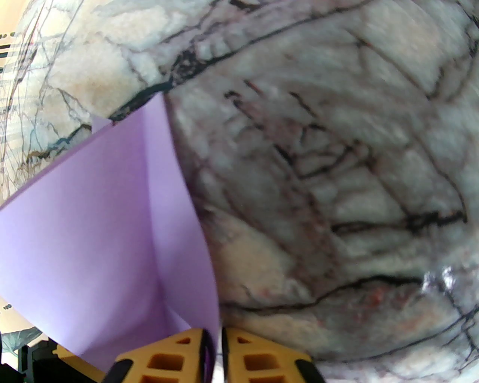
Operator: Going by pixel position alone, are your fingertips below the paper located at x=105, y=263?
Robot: Yes.
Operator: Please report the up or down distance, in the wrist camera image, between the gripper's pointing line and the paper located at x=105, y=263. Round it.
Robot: Around 0.02m up, I think.
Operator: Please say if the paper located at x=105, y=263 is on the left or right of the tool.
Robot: From what I can see, left.
